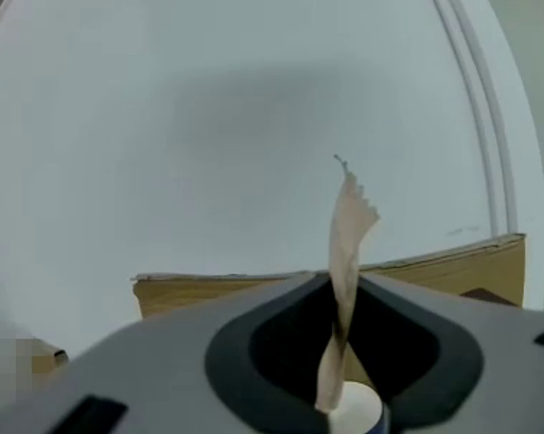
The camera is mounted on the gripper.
what is distance of the surface at (183, 144) to the camera
Reply in plain English. Depth: 332mm.
How far does the camera sit from the surface at (440, 5)? Reply in plain English. 214mm.
Depth to the surface at (446, 270), please. Reply in plain English. Close to 239mm.
What's the distance from my viewpoint to the surface at (143, 202)? Reply in plain English. Around 351mm.
Is the surface at (160, 97) less than 720mm out from the lens? Answer yes or no. yes
